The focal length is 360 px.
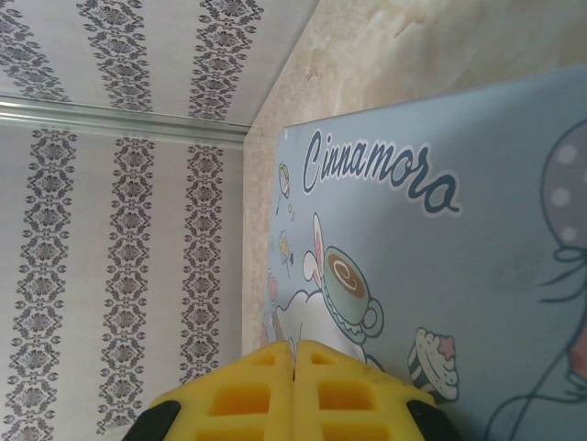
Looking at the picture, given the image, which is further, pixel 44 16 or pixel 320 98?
pixel 44 16

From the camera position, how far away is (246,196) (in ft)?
2.13

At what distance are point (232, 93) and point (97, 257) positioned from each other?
0.38 m

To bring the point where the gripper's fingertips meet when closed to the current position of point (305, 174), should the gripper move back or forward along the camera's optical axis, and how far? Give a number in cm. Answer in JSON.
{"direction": "forward", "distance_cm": 4.9}

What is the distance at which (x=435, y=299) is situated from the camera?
79 millimetres

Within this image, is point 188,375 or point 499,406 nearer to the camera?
point 499,406

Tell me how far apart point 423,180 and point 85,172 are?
0.71 m

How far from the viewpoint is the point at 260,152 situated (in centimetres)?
54.9

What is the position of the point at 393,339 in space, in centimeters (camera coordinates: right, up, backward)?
(2.5, -2.9, -9.2)

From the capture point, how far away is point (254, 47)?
481mm

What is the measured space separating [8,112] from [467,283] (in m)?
0.78

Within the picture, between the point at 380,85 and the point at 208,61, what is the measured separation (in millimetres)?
361

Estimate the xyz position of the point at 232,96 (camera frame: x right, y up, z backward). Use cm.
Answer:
(-10.4, 21.8, -61.1)

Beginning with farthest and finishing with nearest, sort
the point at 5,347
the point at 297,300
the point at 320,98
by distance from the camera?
the point at 5,347 > the point at 320,98 > the point at 297,300

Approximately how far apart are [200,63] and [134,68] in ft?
0.33

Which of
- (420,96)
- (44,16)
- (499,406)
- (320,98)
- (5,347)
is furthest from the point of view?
(5,347)

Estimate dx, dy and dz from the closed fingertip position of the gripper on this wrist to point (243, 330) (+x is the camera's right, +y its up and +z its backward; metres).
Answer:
(-0.089, -0.151, -0.543)

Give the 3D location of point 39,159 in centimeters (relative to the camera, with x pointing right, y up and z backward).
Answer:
(-44.9, 11.5, -63.1)

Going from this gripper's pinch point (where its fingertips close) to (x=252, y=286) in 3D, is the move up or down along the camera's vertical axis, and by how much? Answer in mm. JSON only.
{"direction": "down", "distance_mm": 62}

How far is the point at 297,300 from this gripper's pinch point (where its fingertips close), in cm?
5.6

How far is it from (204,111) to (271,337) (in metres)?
0.58

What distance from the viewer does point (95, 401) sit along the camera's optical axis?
614mm

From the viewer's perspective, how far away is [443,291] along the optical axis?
0.251 ft

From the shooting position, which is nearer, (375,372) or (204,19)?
(375,372)

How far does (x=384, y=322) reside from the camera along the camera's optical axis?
0.10 meters

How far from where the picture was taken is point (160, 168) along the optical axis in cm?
69.7

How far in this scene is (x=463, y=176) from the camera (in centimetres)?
7.2
